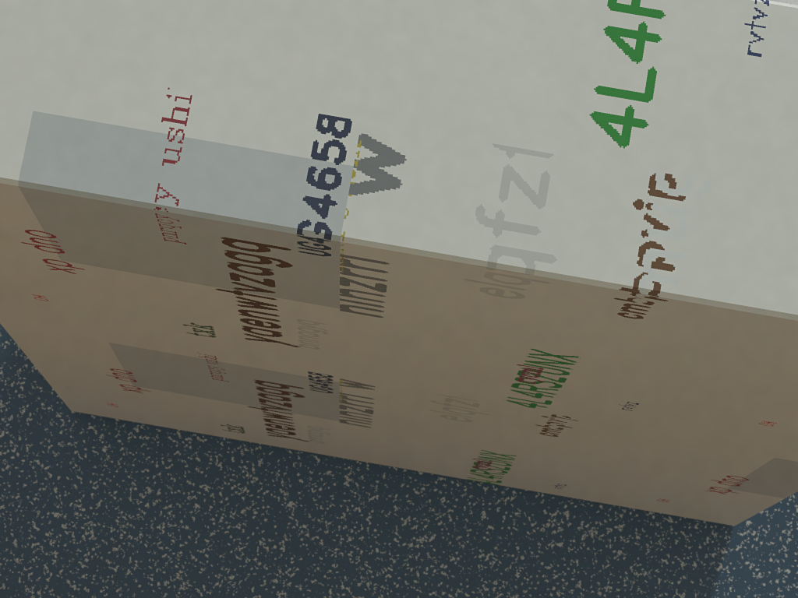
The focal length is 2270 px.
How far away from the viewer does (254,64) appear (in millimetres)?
377

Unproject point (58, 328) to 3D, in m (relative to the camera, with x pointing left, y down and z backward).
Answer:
(0.077, 0.007, -0.512)

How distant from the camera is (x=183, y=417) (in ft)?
2.060

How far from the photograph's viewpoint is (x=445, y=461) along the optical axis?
0.624 metres

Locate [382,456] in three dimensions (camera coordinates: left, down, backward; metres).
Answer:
(0.005, 0.044, -0.637)

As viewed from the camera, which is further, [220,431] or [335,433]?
[220,431]

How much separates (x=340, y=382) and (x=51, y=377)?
10.8 centimetres

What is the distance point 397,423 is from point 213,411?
0.199ft

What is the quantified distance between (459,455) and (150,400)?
0.084 meters

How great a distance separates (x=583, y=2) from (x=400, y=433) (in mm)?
222

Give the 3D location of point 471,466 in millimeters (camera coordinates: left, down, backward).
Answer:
(-20, 46, -625)

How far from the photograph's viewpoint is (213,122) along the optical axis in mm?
375

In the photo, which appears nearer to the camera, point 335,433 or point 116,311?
point 116,311

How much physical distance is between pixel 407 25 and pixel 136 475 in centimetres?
30.1

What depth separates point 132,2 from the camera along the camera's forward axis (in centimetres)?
37.9

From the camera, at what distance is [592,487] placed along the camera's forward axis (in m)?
0.625

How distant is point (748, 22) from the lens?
1.249ft

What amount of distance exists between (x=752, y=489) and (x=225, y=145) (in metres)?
0.244

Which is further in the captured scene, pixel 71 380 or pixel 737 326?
pixel 71 380

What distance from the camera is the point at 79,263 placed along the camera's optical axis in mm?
430

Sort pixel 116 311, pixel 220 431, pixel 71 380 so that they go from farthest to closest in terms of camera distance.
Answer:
pixel 220 431 → pixel 71 380 → pixel 116 311

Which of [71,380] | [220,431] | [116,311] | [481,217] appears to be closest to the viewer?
[481,217]

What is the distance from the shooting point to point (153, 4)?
0.379 m
